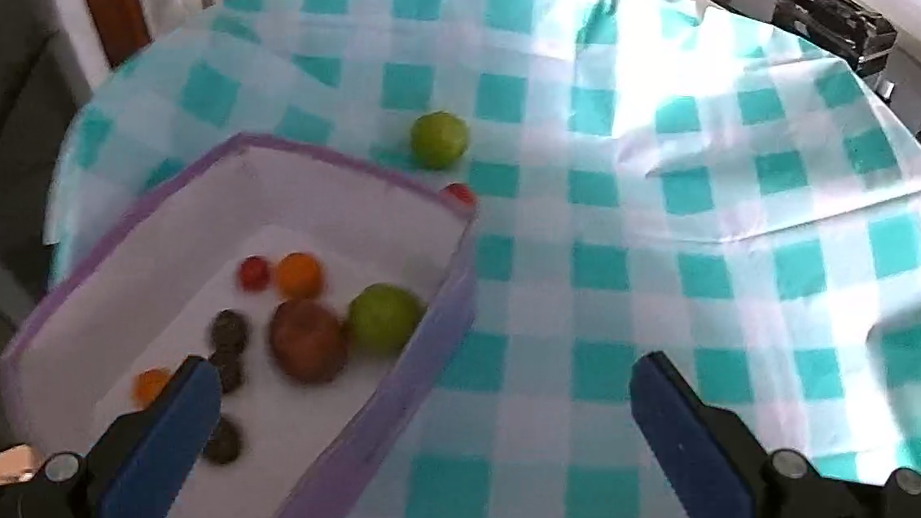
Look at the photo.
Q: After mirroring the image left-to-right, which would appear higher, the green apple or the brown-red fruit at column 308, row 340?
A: the green apple
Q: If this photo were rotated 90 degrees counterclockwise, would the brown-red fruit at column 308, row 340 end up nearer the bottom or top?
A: bottom
